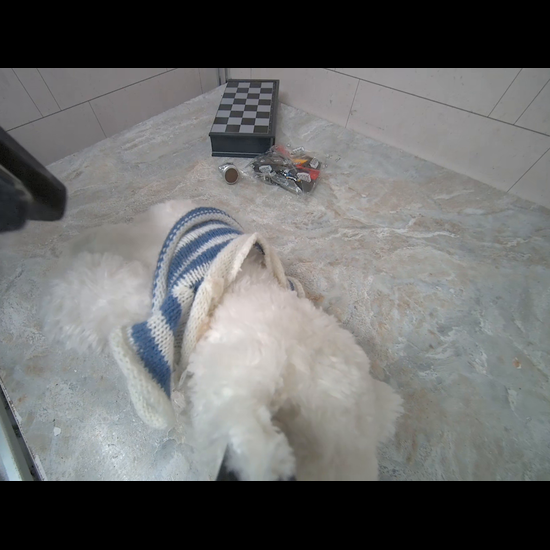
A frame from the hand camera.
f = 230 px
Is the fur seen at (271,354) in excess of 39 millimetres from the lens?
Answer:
Yep.
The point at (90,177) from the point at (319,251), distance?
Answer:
Approx. 442 millimetres.
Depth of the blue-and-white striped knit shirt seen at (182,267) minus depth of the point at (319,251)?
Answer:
Approx. -229 millimetres.
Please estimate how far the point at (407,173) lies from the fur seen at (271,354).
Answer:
Approx. 494 millimetres.
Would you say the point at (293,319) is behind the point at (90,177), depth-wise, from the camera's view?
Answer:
Nope.
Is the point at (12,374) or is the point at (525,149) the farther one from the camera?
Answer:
The point at (525,149).
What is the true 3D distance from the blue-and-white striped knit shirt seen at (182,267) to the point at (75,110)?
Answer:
Approx. 622 millimetres.
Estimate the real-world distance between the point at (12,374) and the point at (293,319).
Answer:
Approx. 331 millimetres.
